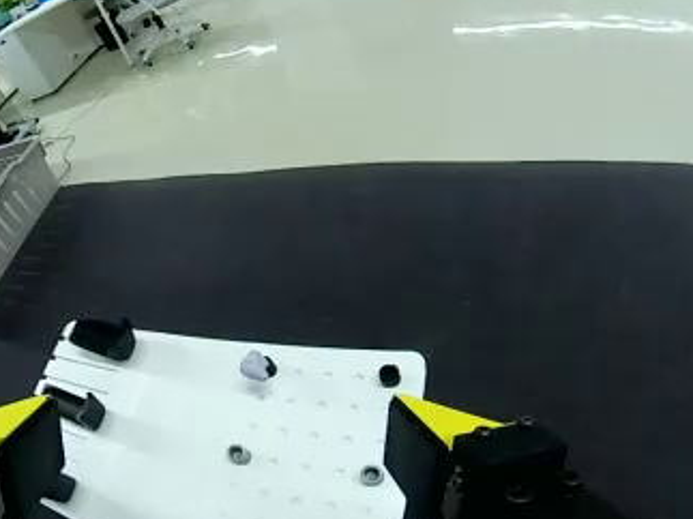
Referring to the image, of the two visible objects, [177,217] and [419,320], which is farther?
[177,217]

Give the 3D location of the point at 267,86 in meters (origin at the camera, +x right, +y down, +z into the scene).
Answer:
(-0.371, -0.866, 2.136)

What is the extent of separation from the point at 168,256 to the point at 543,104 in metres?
1.659

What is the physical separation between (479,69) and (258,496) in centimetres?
197.7

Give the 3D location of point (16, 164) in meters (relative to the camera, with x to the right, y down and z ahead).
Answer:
(-0.382, -0.114, 0.423)

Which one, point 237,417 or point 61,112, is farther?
point 61,112

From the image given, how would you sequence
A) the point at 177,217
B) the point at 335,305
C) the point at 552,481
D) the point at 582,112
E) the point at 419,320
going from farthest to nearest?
the point at 582,112 → the point at 177,217 → the point at 335,305 → the point at 419,320 → the point at 552,481

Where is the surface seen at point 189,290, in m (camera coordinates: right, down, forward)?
(-0.125, 0.026, 0.348)

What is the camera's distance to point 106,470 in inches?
9.91

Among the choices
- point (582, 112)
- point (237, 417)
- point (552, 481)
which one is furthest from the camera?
point (582, 112)

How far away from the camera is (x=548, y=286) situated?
0.288 meters

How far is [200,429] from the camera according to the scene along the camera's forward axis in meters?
0.264

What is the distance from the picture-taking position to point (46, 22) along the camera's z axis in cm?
280.1

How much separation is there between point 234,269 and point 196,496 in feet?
0.591

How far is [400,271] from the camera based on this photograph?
32.2 centimetres

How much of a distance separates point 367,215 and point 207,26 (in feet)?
10.615

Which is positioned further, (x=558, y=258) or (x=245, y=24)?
(x=245, y=24)

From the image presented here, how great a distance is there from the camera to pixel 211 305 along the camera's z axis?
334mm

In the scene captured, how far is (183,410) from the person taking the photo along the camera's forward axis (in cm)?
27.5

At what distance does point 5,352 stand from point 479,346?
0.414 m

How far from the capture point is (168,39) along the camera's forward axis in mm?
2881

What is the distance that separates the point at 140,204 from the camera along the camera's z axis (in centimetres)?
43.9

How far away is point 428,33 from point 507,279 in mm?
2213
